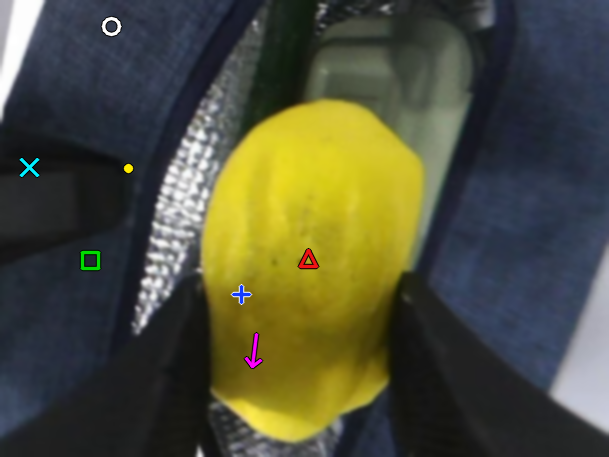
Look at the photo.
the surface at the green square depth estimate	18.0 cm
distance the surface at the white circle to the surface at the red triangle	10.1 cm
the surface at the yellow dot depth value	17.5 cm
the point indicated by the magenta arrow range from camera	10.9 cm
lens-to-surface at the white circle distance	16.2 cm
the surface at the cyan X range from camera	16.0 cm
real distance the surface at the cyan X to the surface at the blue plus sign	8.7 cm
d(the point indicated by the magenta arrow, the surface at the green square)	9.1 cm
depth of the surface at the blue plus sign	10.6 cm
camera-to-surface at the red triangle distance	10.1 cm
